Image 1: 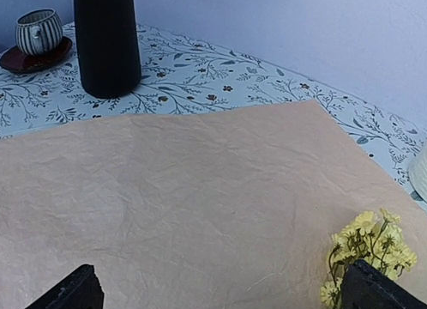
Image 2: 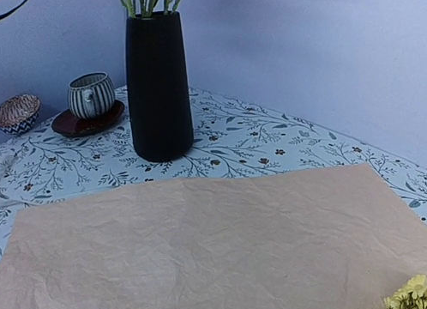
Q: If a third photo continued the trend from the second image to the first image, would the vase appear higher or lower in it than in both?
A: higher
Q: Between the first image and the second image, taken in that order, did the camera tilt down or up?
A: up
